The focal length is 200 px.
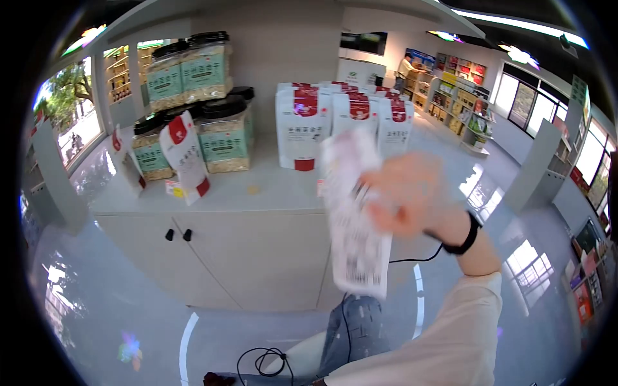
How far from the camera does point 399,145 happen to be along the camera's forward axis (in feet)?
1.746

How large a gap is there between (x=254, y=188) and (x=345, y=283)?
1.009ft

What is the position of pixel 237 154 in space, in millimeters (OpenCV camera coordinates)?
(-211, -105, 446)

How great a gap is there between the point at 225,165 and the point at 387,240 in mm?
429

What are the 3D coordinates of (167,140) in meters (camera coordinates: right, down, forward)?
(-0.287, -0.105, 0.268)

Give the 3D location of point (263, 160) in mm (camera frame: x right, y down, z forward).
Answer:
(-170, -106, 538)

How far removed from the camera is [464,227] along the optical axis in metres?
0.198

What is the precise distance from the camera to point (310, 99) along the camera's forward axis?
1.385 feet

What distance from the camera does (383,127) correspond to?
0.485m

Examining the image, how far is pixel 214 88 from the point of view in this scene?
377mm

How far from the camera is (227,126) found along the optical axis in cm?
40.0

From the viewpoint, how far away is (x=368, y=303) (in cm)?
65.5

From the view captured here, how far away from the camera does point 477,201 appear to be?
15.933ft

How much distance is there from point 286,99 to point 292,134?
8.8cm

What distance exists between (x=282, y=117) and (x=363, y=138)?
208 mm

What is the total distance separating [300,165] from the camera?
0.501 meters
